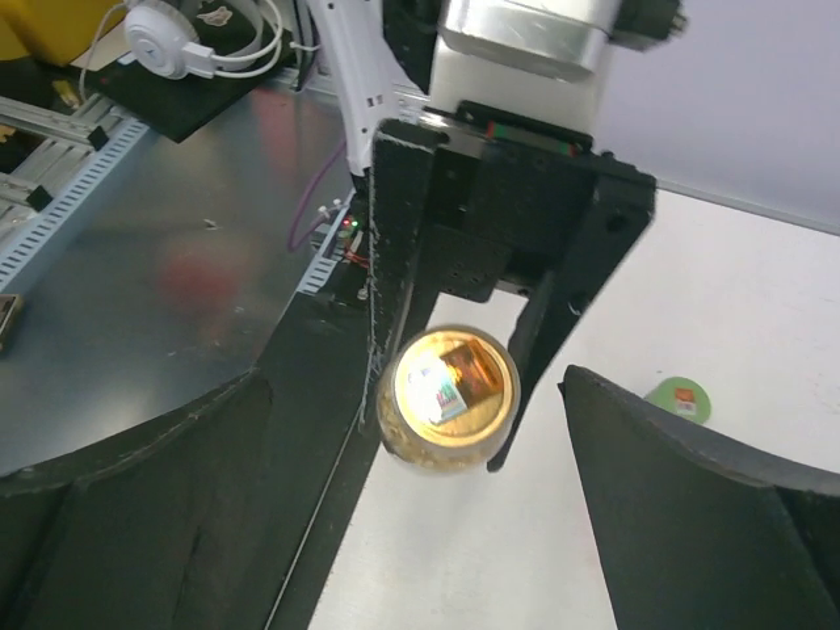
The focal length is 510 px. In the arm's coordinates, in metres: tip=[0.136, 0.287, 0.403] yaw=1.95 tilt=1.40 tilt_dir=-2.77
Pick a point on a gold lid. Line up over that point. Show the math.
Gold lid: at (456, 379)
Spot straight below the gripper: (416, 383)
Error right in the image: about 0.012 m
Error up in the image: about 0.001 m
Image right, in the arm's axes = (cos(yaw), sin(yaw)) = (cos(1.95), sin(1.95)) = (-0.370, 0.929)
Image up, in the arm's axes = (-sin(yaw), cos(yaw)) = (-0.929, -0.370)
Move = error right * image right + error up * image up = 0.012 * (-0.370, 0.929) + 0.001 * (-0.929, -0.370) = (-0.005, 0.011) m
New position = tip + move = (0.136, 0.287) + (-0.005, 0.011) = (0.131, 0.298) m
Distance to move = sqrt((-0.005)^2 + 0.011^2) = 0.012 m
Lined up before the move (within 0.02 m)? 0.012 < 0.02, so yes
